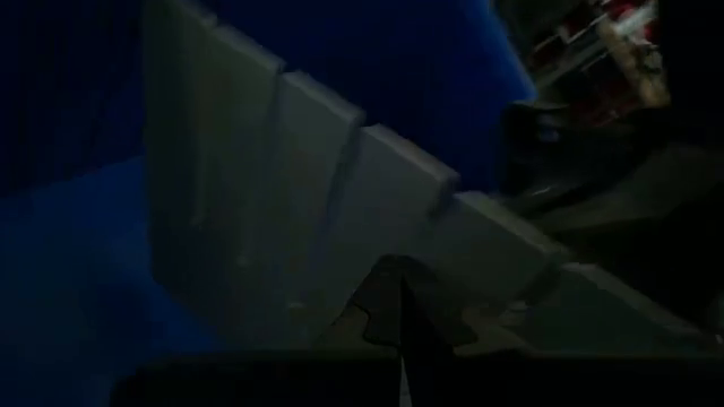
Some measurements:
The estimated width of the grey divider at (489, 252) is 1.2 in.
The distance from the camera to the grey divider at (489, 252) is 4.1 in.
